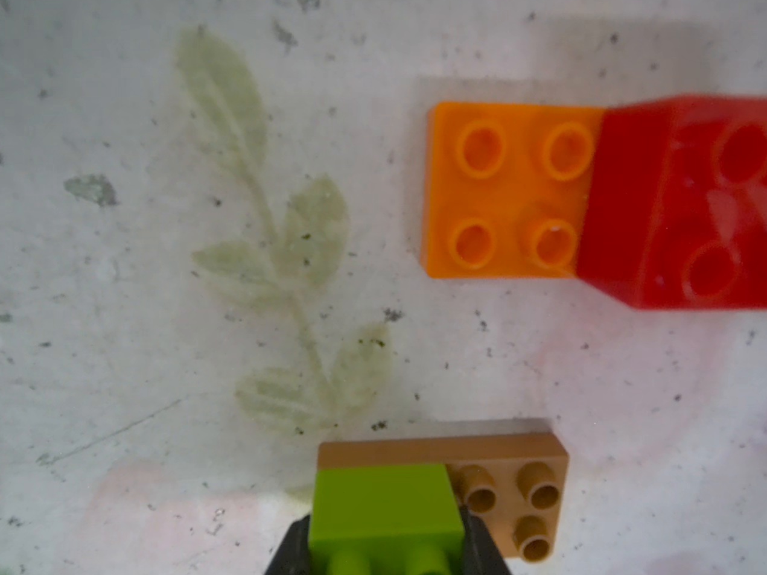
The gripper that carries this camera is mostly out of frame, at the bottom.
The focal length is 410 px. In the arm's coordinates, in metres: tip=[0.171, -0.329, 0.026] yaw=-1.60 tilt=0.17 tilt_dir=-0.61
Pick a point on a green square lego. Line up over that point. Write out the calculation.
Green square lego: at (385, 541)
Going straight down, the gripper lands at: (383, 544)
Gap right in the image ≈ 0.000 m
Gap up in the image ≈ 0.012 m
Image right, in the arm's axes = (cos(yaw), sin(yaw)) = (cos(-1.60), sin(-1.60)) = (-0.029, -1.000)
Image up, in the arm's axes = (-sin(yaw), cos(yaw)) = (1.000, -0.029)
Move = gap right × image right + gap up × image up = 0.000 × (-0.029, -1.000) + 0.012 × (1.000, -0.029) = (0.012, 0.000) m
Goal = tip + move = (0.171, -0.329) + (0.012, 0.000) = (0.183, -0.329) m
Length of the move = √(0.012² + 0.000²) = 0.012 m
Lined up to begin with (within 0.02 m)? 0.012 < 0.02, so yes
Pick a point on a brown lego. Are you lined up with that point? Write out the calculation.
Brown lego: at (506, 470)
Going straight down, the gripper lands at: (383, 544)
Gap right in the image ≈ 0.032 m
Gap up in the image ≈ 0.011 m
Image right, in the arm's axes = (cos(yaw), sin(yaw)) = (cos(-1.60), sin(-1.60)) = (-0.029, -1.000)
Image up, in the arm's axes = (-sin(yaw), cos(yaw)) = (1.000, -0.029)
Move = gap right × image right + gap up × image up = 0.032 × (-0.029, -1.000) + 0.011 × (1.000, -0.029) = (0.010, -0.032) m
Goal = tip + move = (0.171, -0.329) + (0.010, -0.032) = (0.181, -0.361) m
Length of the move = √(0.010² + (-0.032)²) = 0.034 m
Lined up (within 0.02 m)? 0.034 ≥ 0.02, so no
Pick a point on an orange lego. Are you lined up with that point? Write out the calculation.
Orange lego: at (509, 156)
Going straight down, the gripper lands at: (383, 544)
Gap right in the image ≈ 0.025 m
Gap up in the image ≈ 0.081 m
Image right, in the arm's axes = (cos(yaw), sin(yaw)) = (cos(-1.60), sin(-1.60)) = (-0.029, -1.000)
Image up, in the arm's axes = (-sin(yaw), cos(yaw)) = (1.000, -0.029)
Move = gap right × image right + gap up × image up = 0.025 × (-0.029, -1.000) + 0.081 × (1.000, -0.029) = (0.080, -0.027) m
Goal = tip + move = (0.171, -0.329) + (0.080, -0.027) = (0.251, -0.356) m
Length of the move = √(0.080² + (-0.027)²) = 0.084 m
Lined up (within 0.02 m)? 0.084 ≥ 0.02, so no
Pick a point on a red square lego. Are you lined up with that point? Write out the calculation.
Red square lego: at (723, 179)
Going straight down, the gripper lands at: (383, 544)
Gap right in the image ≈ 0.048 m
Gap up in the image ≈ 0.077 m
Image right, in the arm's axes = (cos(yaw), sin(yaw)) = (cos(-1.60), sin(-1.60)) = (-0.029, -1.000)
Image up, in the arm's axes = (-sin(yaw), cos(yaw)) = (1.000, -0.029)
Move = gap right × image right + gap up × image up = 0.048 × (-0.029, -1.000) + 0.077 × (1.000, -0.029) = (0.076, -0.050) m
Goal = tip + move = (0.171, -0.329) + (0.076, -0.050) = (0.247, -0.379) m
Length of the move = √(0.076² + (-0.050)²) = 0.091 m
Lined up (within 0.02 m)? 0.091 ≥ 0.02, so no
